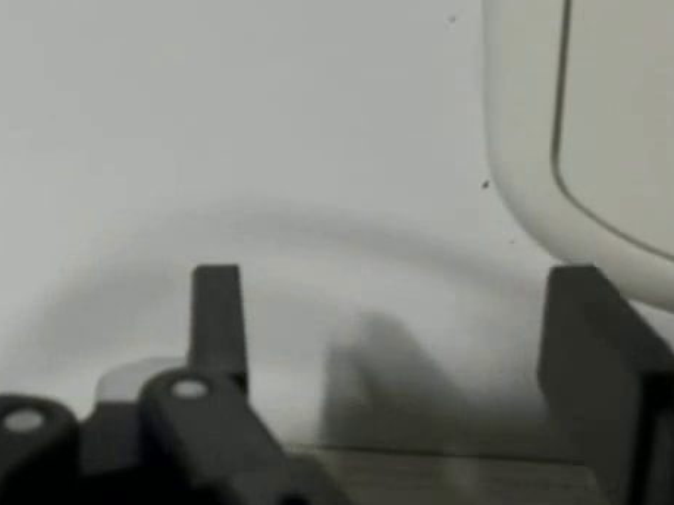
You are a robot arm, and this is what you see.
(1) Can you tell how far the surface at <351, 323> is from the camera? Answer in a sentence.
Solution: Measured from the camera, the surface at <351, 323> is 27.4cm away.
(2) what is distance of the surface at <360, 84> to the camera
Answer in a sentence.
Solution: The estimated depth of the surface at <360, 84> from the camera is 24.6cm.
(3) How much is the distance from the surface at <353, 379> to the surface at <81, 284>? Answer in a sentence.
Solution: The surface at <353, 379> and the surface at <81, 284> are 7.4cm apart.
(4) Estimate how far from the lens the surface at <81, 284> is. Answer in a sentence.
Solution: From where the picture was taken, the surface at <81, 284> is about 27.5cm away.
